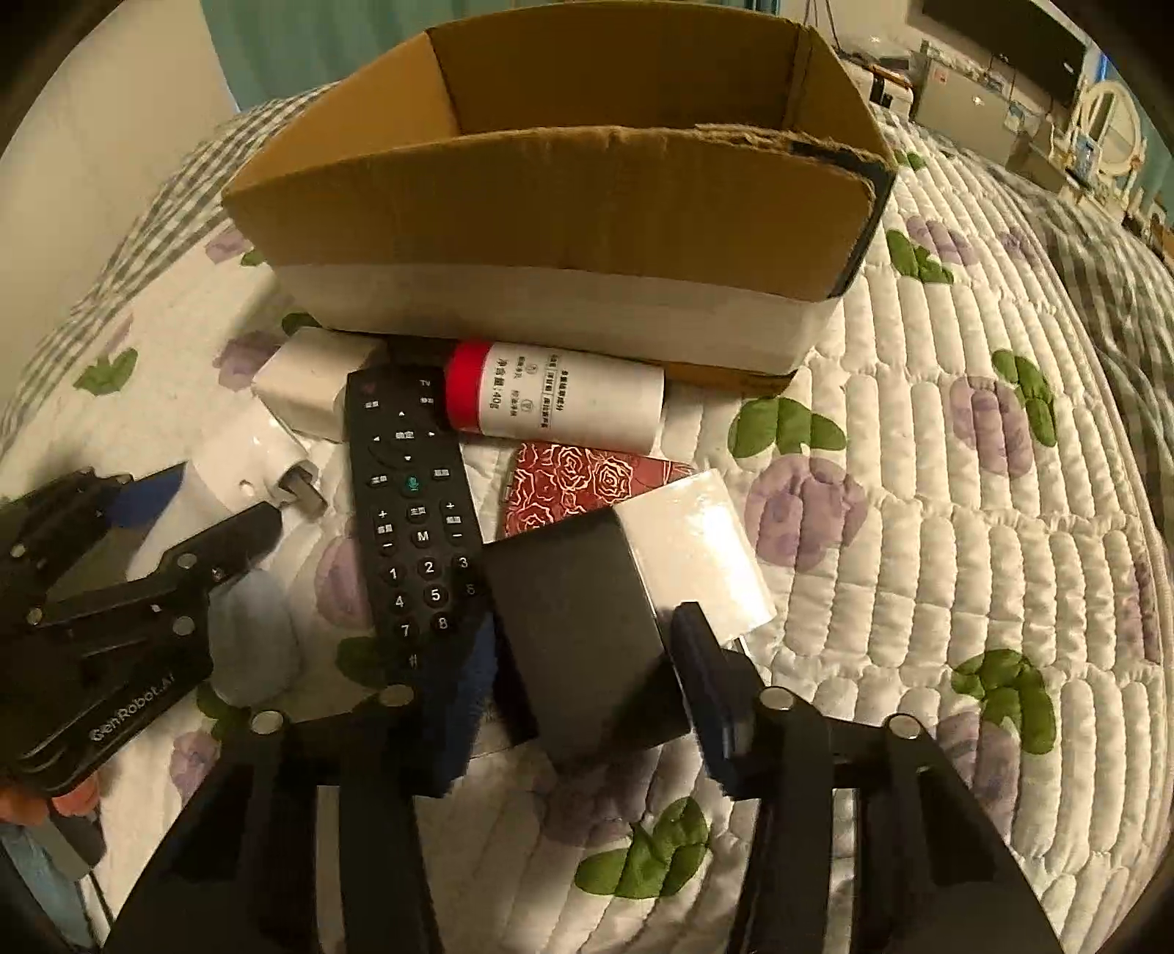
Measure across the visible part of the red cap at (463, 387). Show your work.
Actual size ≈ 3.3 cm
Opposite edges: (458, 430), (470, 340)
Apparent size = √((470 − 458)² + (430 − 340)²) = 91 px
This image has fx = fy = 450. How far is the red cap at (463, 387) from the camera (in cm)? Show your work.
Depth = focal length × actual size ÷ apparent size = 450 × 3.3 ÷ 91 = 16.3 cm
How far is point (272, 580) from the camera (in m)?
0.145
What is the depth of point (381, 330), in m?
0.168
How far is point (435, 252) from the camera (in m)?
0.119
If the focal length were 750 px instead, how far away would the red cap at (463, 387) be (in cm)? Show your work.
Depth = focal length × actual size ÷ apparent size = 750 × 3.3 ÷ 91 = 27.2 cm
